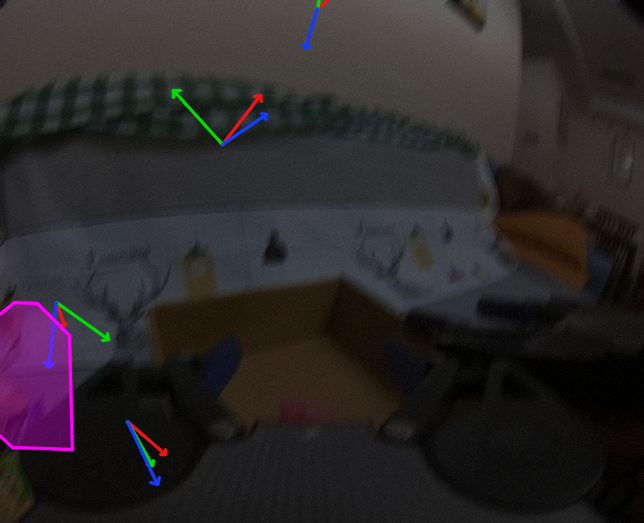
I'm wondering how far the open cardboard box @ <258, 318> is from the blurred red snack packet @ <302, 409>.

13.5 cm

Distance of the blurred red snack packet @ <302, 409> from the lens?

34.0 cm

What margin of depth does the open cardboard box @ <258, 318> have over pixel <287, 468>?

35.0 cm

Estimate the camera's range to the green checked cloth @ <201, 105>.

49.8 cm

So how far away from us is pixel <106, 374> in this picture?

7.5 cm

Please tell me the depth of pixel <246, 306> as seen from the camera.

37.9 cm

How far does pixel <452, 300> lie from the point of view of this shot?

73.1 cm

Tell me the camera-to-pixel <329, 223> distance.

71.7 cm

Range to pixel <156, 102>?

44.2 cm

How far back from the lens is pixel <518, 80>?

143.6 cm

